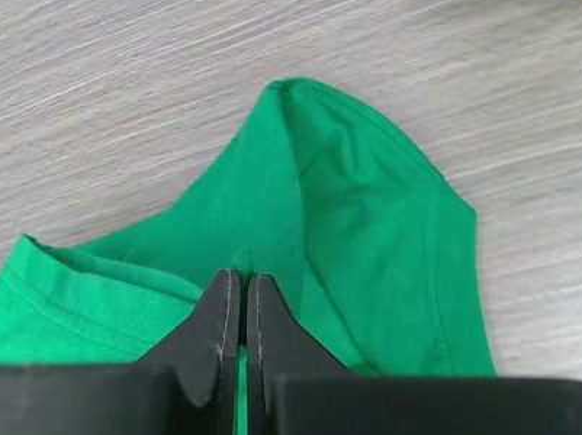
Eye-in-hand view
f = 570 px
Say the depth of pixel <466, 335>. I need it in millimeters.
273 millimeters, roughly.
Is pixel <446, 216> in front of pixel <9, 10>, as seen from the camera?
yes
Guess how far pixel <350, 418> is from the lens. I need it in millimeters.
33 millimeters or so.
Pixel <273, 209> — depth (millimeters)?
Close to 286 millimeters.
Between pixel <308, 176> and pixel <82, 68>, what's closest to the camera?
Going with pixel <308, 176>.
